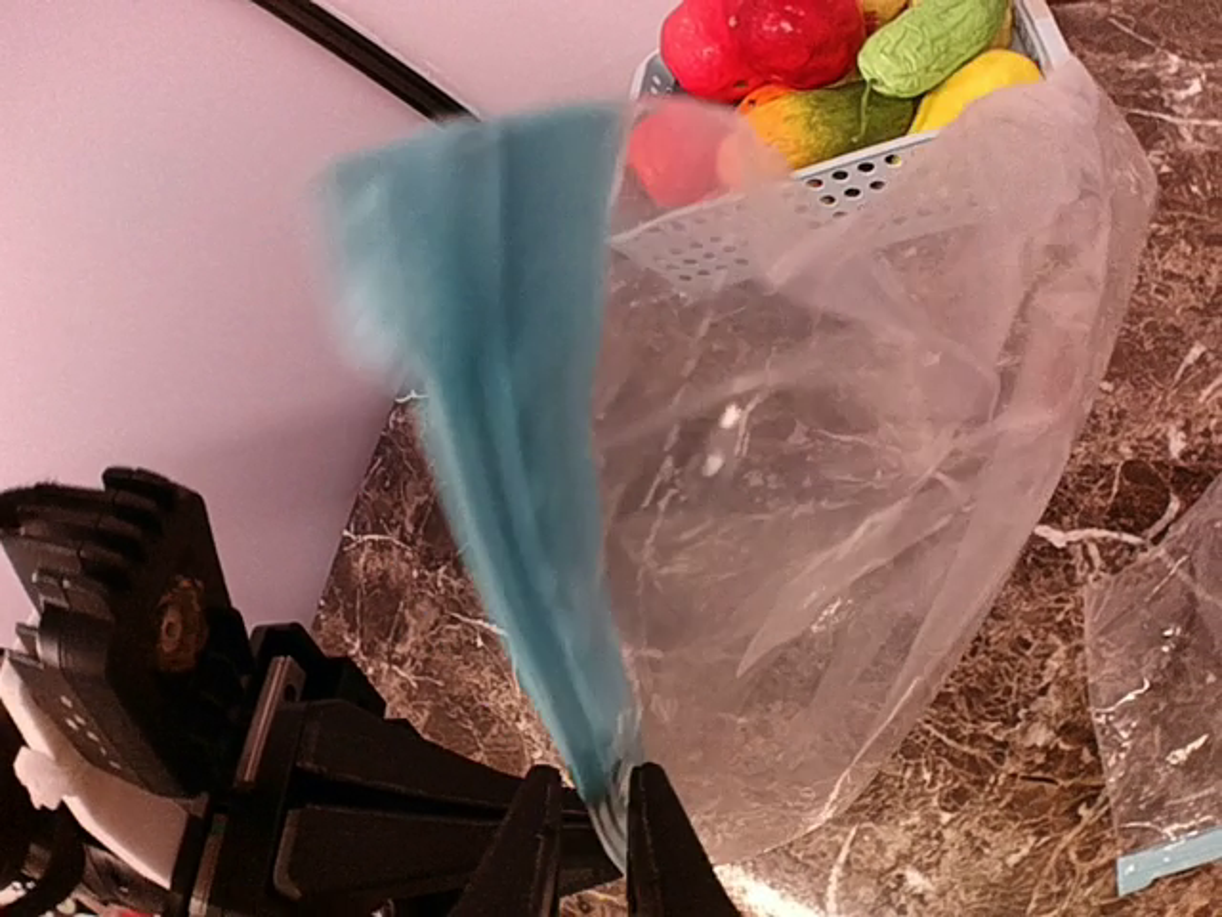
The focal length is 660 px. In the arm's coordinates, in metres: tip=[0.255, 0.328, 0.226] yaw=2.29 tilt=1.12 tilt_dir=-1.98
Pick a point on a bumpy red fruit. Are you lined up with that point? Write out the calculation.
Bumpy red fruit: pixel (799, 42)
Where the gripper would land if it went straight down: (933, 763)
Error right in the image ≈ 0.056 m (measured in the arm's xy plane; from this camera angle, the point appears left of the landing spot)
Error up in the image ≈ 0.325 m
Image right, in the arm's axes = (cos(yaw), sin(yaw)) = (cos(2.29), sin(2.29)) = (-0.659, 0.752)
Image up, in the arm's axes = (-sin(yaw), cos(yaw)) = (-0.752, -0.659)
Move = error right * image right + error up * image up = 0.056 * (-0.659, 0.752) + 0.325 * (-0.752, -0.659) = (-0.281, -0.172) m
New position = tip + move = (0.255, 0.328) + (-0.281, -0.172) = (-0.026, 0.156) m
Length of the move = sqrt((-0.281)^2 + (-0.172)^2) = 0.329 m
Lined up (within 0.02 m)? 0.329 >= 0.02, so no
